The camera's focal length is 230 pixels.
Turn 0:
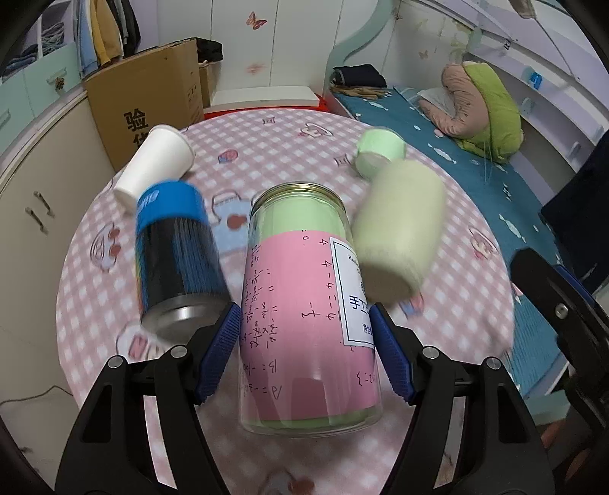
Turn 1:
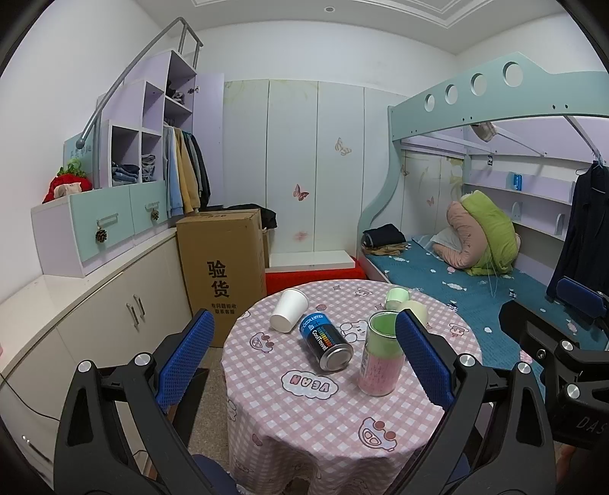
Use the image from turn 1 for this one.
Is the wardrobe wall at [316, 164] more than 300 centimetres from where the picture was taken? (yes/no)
no
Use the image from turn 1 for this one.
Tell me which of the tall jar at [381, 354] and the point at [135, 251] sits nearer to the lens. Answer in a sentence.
Pretty sure it's the tall jar at [381, 354].
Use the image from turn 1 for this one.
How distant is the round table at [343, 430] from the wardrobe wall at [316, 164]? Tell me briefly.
Around 176.3 centimetres.
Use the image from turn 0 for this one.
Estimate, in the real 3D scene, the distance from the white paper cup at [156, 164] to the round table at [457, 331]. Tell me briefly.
Straight line: 33.2 centimetres.
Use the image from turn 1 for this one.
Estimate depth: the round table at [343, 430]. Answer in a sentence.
It's about 24.7 centimetres away.
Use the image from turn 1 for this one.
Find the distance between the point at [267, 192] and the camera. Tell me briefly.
178.8 centimetres from the camera.
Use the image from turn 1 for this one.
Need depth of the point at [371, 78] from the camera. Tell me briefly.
Maybe 159.1 centimetres.
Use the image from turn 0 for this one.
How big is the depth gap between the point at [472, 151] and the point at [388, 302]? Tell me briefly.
Close to 83.6 centimetres.
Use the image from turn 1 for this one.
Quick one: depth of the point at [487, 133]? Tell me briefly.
About 81.6 centimetres from the camera.
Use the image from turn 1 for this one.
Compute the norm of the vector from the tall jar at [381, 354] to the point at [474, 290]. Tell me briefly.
About 123.3 centimetres.
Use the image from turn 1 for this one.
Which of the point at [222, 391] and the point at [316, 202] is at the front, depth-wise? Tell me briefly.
Going with the point at [222, 391].
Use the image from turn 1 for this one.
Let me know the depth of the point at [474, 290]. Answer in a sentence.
Its depth is about 110.8 centimetres.
